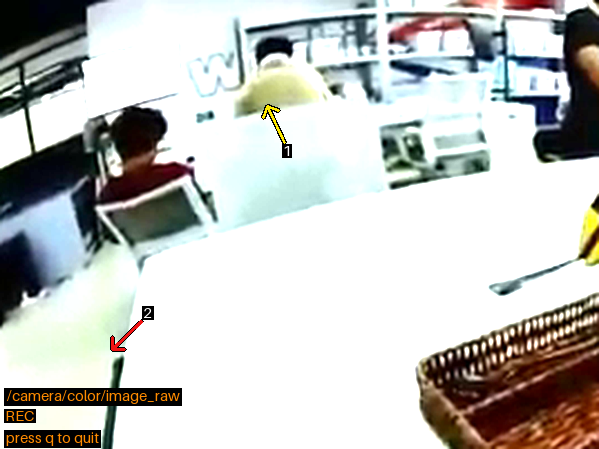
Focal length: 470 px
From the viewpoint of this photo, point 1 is 2.44 meters away.
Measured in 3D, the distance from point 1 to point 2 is 1.62 meters.
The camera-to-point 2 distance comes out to 2.65 meters.
